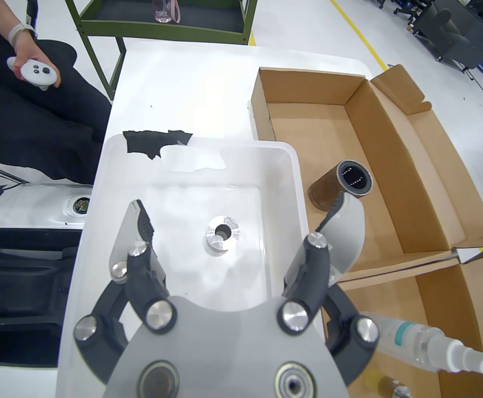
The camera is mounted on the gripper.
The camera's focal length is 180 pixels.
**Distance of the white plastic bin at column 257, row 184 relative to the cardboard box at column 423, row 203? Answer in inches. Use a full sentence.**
Going straight from the cardboard box at column 423, row 203 to the white plastic bin at column 257, row 184 covers 9.5 inches.

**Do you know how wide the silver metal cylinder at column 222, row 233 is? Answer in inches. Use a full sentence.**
The silver metal cylinder at column 222, row 233 has a width of 1.5 inches.

